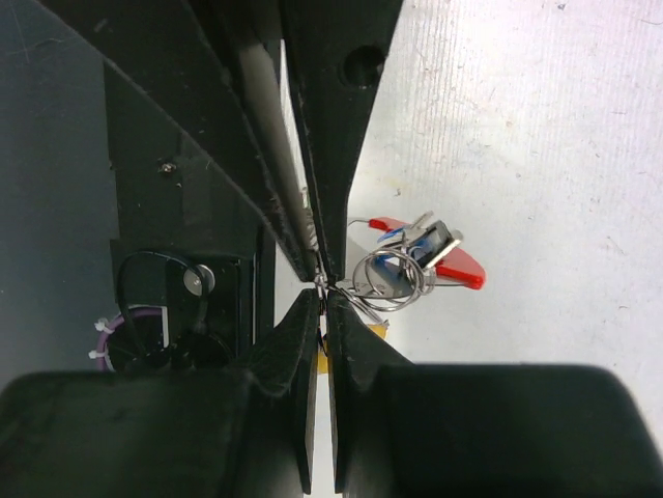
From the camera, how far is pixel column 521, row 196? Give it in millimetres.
347mm
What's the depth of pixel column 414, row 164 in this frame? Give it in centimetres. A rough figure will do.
35cm
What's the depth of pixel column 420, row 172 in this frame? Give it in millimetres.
351mm
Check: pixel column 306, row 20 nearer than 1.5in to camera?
no
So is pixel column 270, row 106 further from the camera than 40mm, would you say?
yes
